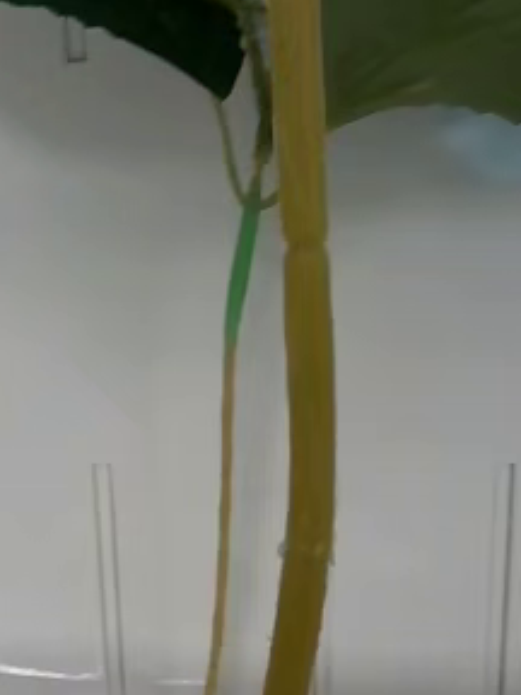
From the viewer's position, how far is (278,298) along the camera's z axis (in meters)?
0.250

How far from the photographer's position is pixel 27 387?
25.9 centimetres

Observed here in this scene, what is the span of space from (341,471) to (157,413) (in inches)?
2.03

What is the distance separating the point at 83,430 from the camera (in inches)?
10.19

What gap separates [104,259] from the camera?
0.254m

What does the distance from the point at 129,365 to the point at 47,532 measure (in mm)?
54

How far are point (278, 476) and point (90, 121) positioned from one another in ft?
0.341

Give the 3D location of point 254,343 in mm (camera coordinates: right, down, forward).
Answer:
(-2, 0, 252)

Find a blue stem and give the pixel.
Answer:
[309,466]

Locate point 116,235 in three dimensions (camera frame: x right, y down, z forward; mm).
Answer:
(-38, -28, 253)

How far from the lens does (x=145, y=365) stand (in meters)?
0.256

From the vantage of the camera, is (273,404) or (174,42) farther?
(273,404)

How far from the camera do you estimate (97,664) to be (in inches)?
10.44

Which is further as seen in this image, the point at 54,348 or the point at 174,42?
the point at 54,348

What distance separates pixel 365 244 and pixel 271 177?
2.9cm

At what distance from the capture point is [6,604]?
10.50 inches

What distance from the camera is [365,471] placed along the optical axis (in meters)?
0.252
